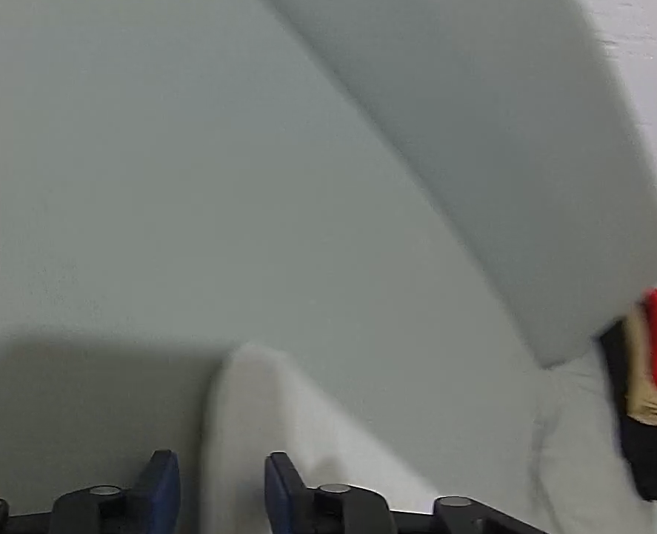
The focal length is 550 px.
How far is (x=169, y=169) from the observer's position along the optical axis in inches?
9.85

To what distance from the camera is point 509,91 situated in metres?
0.535

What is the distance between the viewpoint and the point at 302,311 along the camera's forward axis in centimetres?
28.5

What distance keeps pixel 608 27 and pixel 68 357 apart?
71.8 cm

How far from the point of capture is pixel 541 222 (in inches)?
23.95

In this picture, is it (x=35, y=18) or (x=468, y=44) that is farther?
(x=468, y=44)

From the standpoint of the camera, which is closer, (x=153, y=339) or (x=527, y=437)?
(x=153, y=339)

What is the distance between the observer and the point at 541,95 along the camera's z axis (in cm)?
54.0

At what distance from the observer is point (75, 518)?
80mm

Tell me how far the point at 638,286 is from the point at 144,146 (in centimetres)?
68.5

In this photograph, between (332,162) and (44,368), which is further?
(332,162)

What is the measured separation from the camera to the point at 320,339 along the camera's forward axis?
0.288 metres

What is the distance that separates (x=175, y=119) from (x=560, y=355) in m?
0.615

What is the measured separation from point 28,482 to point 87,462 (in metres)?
0.023

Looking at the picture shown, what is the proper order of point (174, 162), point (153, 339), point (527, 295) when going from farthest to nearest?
1. point (527, 295)
2. point (174, 162)
3. point (153, 339)

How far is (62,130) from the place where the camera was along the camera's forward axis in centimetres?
20.5

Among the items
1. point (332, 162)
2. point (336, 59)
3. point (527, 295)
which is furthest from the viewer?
point (527, 295)

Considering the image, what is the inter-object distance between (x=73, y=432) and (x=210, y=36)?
27.9cm

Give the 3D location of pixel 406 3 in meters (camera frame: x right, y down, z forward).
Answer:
(0.083, -0.254, 0.485)

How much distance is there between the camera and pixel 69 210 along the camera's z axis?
0.629ft

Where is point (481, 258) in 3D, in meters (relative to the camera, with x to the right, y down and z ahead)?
(0.178, -0.012, 0.621)

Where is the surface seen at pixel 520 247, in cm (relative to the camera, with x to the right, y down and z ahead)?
(22.7, -2.7, 62.2)

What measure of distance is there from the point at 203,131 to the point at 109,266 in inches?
4.54
